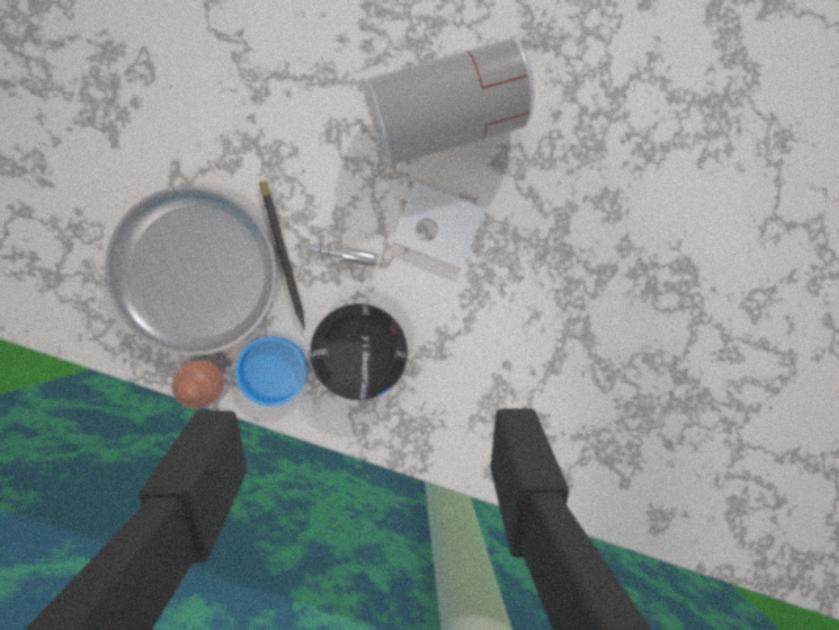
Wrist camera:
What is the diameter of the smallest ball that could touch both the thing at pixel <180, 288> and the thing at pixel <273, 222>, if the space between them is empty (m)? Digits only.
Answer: 0.004
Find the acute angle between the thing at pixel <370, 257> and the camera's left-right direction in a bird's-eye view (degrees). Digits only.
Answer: 10
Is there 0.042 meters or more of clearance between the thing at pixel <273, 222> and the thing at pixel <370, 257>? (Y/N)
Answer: N
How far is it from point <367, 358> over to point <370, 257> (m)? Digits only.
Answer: 0.090
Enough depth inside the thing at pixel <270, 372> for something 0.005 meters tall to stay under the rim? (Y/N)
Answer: Y
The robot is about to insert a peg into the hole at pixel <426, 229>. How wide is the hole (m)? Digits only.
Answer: 0.020
